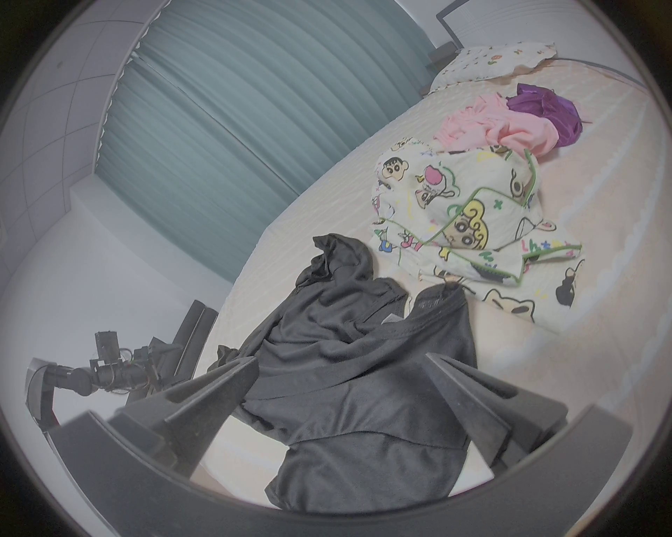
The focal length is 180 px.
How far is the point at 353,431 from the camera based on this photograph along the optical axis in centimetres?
13.0

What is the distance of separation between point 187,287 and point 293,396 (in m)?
2.435

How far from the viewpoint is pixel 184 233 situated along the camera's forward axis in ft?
5.910

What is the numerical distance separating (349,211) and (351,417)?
0.421 metres

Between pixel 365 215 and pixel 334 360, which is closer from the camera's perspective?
pixel 334 360

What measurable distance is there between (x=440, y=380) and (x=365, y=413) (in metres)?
0.105

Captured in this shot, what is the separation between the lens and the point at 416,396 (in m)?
0.119

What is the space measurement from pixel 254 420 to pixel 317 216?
1.874 feet

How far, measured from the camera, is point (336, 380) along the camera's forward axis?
0.175 metres

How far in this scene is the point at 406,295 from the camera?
197mm

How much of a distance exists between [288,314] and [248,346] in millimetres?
139

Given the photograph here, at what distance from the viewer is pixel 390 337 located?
0.152 m

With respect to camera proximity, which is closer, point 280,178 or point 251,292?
point 251,292

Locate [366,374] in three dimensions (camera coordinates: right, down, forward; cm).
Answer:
(3.1, 10.4, 16.3)

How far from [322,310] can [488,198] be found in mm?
239

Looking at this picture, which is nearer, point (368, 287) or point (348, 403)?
point (348, 403)

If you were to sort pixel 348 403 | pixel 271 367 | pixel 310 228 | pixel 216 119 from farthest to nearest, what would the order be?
1. pixel 216 119
2. pixel 310 228
3. pixel 271 367
4. pixel 348 403

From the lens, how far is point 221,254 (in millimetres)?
2053

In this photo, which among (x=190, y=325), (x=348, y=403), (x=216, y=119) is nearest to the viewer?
(x=348, y=403)

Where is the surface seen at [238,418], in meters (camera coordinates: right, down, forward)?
(-0.172, 0.264, 0.241)

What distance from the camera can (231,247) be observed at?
1.977 metres

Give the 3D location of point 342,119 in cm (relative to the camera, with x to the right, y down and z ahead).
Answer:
(5.1, -116.0, 116.2)

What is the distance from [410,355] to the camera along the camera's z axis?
0.144 meters
